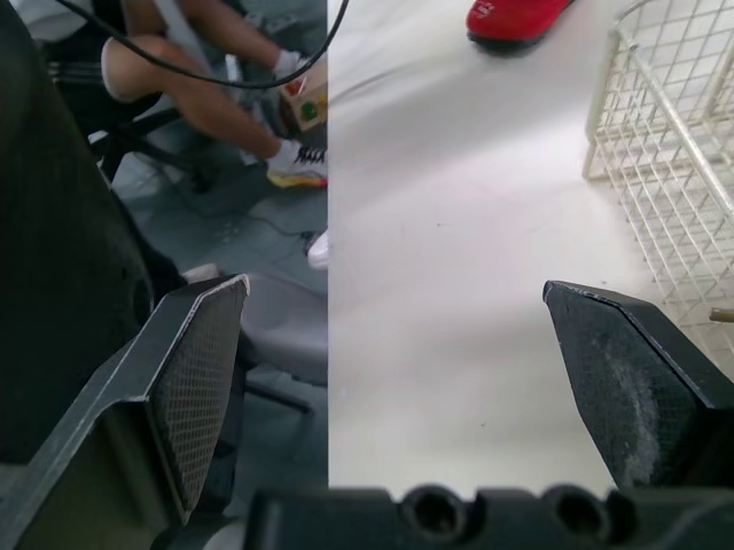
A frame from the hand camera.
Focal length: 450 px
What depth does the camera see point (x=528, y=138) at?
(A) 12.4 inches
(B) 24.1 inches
A
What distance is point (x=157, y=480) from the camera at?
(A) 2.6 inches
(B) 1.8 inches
A
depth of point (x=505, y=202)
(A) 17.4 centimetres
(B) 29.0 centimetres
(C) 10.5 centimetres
B
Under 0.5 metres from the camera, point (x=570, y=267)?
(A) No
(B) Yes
B
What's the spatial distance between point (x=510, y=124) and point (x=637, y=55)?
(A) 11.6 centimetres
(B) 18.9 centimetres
A
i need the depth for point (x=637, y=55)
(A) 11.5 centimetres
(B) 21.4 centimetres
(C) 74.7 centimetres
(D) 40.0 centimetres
B
